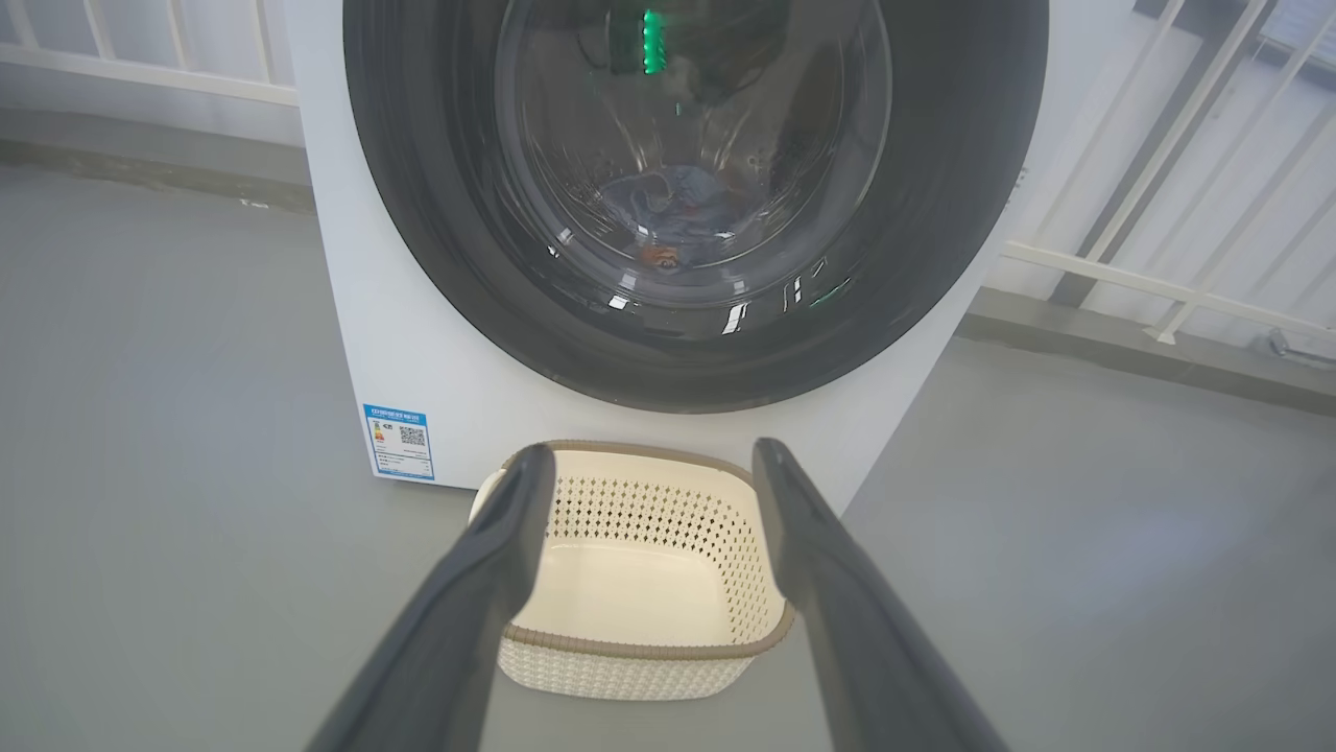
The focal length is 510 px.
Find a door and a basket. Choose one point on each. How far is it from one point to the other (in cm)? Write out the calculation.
Door: pixel (972, 208), depth ≈ 37.1 cm
Basket: pixel (638, 668), depth ≈ 38.8 cm
Offset in the image plane ≈ 42.8 cm
Depth offset = 38.8 - 37.1 = 1.7 cm
Straight-line distance = √(offset in the image plane² + depth offset²) = √(42.8² + 1.7²) = 42.8 cm
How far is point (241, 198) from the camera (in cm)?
103.8
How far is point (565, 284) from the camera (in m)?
0.439
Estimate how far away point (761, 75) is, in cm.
37.7
